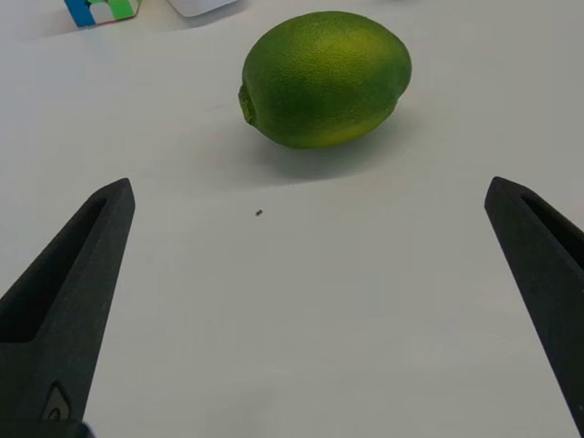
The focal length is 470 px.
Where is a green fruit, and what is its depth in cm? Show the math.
Location: (327, 78)
Edge pixels: (241, 79), (410, 79)
Span in the image = 410 - 241 = 169 px
Actual span ≈ 8.4 cm
Distance = focal length * actual span / span in the image = 470 * 8.4 / 169 = 23.4 cm
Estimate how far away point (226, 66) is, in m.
0.337
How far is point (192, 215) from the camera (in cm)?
24.3
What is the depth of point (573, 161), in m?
0.224
